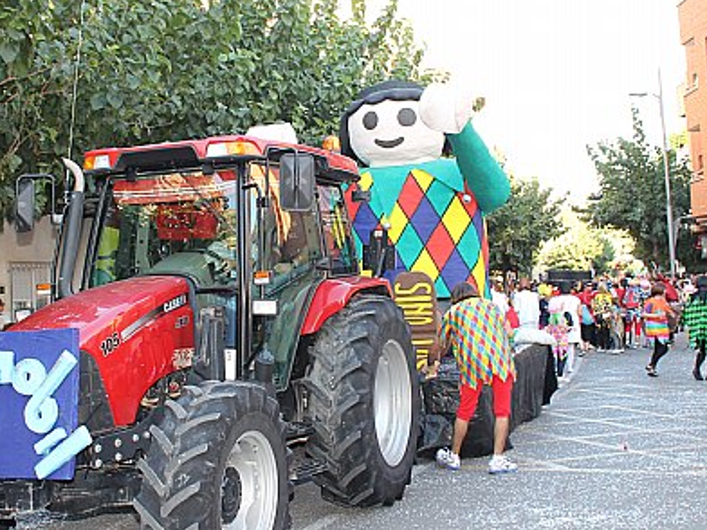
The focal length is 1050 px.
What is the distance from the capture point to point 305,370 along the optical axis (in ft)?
22.9

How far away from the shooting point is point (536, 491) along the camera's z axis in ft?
25.9

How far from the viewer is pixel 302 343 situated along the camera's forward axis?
22.9ft

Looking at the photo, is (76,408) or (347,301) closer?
(76,408)

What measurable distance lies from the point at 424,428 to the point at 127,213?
11.7ft

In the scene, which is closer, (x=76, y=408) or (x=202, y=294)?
(x=76, y=408)

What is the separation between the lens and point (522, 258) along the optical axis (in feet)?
123

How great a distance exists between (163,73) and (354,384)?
6.36m

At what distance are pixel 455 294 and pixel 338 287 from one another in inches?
77.6

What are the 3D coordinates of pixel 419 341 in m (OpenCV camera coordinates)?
(0.57, 0.66, 9.20)

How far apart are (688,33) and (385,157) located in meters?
26.9

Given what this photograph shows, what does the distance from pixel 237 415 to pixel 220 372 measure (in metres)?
0.73

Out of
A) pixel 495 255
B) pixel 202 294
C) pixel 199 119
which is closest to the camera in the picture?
pixel 202 294

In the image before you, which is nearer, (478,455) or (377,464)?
(377,464)

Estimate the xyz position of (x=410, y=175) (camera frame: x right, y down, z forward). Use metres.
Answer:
(0.54, -0.86, 10.10)

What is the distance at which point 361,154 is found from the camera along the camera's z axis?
34.1 ft

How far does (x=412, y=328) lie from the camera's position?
9.31m

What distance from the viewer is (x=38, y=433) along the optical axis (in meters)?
5.11

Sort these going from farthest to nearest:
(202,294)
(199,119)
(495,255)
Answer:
1. (495,255)
2. (199,119)
3. (202,294)

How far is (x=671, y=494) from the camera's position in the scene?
301 inches

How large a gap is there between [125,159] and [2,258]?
34.5ft

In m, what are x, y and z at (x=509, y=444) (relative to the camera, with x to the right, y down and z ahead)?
(1.44, 1.65, 9.86)

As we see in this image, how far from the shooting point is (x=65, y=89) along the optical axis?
33.8ft
